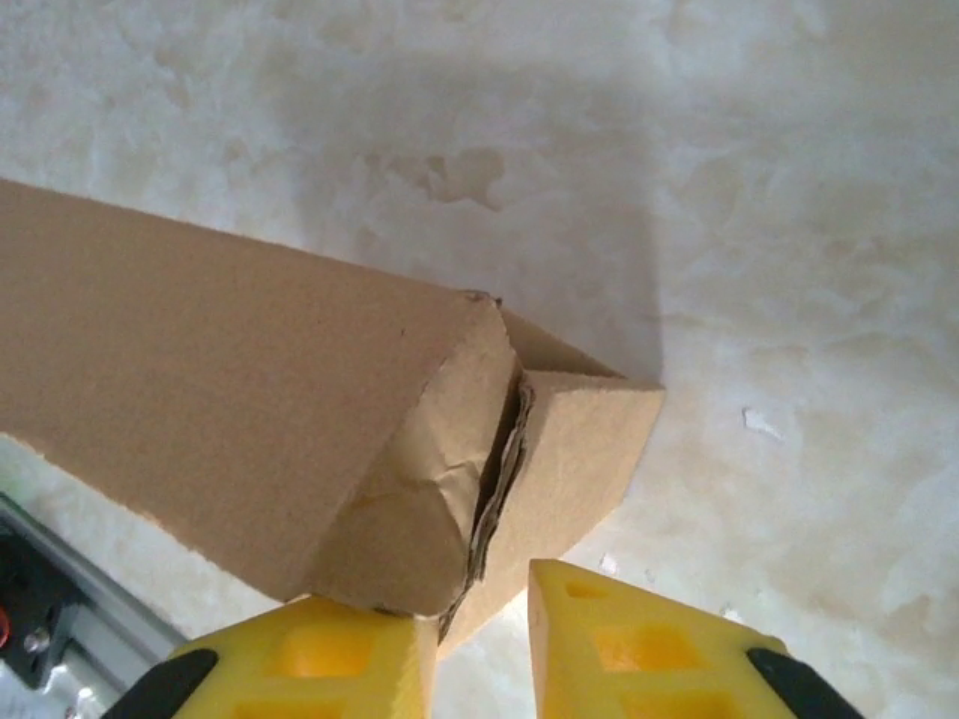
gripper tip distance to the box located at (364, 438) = 3.5 cm.
